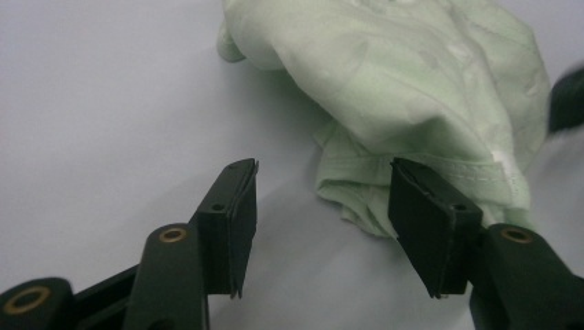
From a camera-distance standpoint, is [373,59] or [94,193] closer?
[373,59]

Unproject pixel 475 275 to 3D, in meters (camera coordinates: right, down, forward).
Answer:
(0.041, 0.025, 0.066)

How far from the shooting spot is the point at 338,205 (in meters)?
0.116

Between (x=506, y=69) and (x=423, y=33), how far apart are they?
0.103ft

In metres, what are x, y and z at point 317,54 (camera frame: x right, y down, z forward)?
(0.006, -0.028, 0.076)

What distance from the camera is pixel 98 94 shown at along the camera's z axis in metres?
0.141

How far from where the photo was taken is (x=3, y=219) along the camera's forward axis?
4.23 inches

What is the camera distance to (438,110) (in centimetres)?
7.2

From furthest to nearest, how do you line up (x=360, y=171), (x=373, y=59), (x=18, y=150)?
(x=18, y=150) > (x=360, y=171) > (x=373, y=59)

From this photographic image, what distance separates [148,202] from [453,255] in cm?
10.5

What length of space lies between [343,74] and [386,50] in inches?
0.50

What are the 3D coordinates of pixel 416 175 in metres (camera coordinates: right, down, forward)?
(0.034, 0.003, 0.082)

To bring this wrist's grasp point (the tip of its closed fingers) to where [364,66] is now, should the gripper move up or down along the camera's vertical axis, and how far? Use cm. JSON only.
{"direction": "up", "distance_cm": 3.2}

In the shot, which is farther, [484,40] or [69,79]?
[69,79]

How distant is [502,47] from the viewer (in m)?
0.092

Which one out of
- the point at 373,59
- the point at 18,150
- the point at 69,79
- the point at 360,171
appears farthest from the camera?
the point at 69,79

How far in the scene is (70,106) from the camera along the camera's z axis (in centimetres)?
13.5

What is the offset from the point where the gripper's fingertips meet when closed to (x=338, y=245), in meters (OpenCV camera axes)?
(0.008, 0.024, 0.002)

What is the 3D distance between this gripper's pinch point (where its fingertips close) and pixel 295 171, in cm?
1.9

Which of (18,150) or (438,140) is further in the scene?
(18,150)

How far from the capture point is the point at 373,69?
0.244 ft

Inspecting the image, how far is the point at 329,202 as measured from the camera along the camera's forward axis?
119 millimetres

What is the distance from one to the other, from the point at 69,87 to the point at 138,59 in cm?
3.4

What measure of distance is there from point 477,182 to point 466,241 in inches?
0.74

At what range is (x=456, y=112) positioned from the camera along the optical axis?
2.92 inches

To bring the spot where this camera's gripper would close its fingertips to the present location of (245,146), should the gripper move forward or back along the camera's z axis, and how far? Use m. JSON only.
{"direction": "forward", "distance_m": 0.021}

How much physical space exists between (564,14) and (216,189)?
29.4 cm
